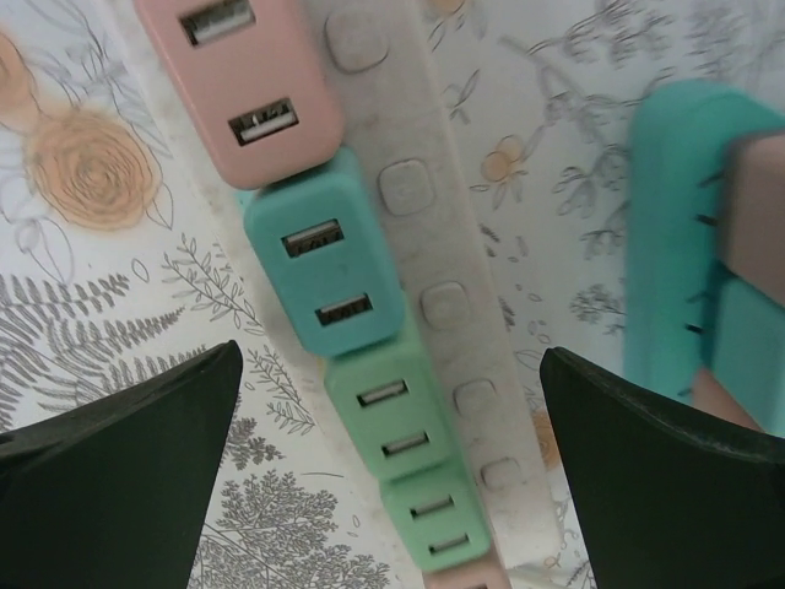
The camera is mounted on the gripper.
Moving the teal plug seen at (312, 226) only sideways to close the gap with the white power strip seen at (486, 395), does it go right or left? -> right
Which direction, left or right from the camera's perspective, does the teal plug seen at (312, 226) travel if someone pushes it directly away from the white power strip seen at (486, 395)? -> left
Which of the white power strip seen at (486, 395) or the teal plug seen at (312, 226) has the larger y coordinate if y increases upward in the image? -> the teal plug
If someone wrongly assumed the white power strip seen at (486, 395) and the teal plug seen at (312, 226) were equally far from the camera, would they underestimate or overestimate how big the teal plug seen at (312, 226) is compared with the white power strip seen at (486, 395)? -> overestimate
